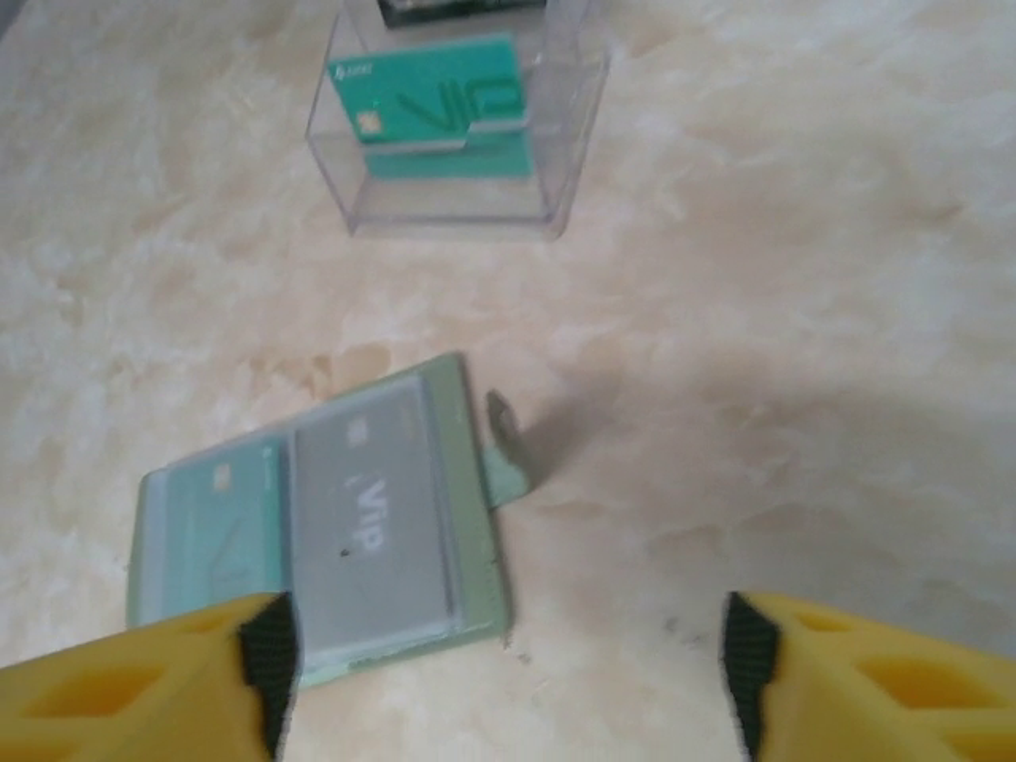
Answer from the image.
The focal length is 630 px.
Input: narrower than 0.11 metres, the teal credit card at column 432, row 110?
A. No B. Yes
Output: B
